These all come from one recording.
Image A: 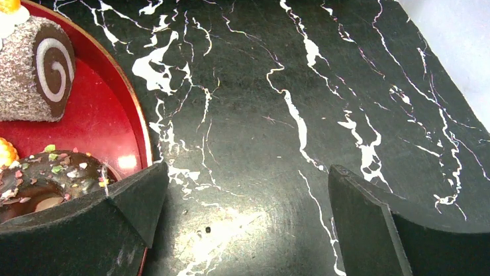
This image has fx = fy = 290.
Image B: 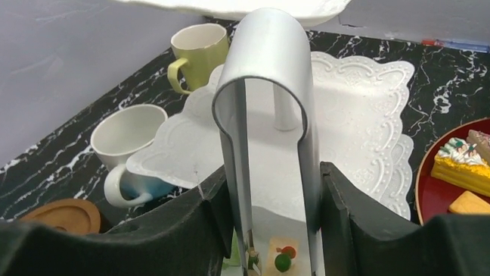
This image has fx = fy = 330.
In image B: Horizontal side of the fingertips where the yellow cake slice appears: right
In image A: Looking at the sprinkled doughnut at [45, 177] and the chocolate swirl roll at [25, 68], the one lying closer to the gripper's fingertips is the sprinkled doughnut.
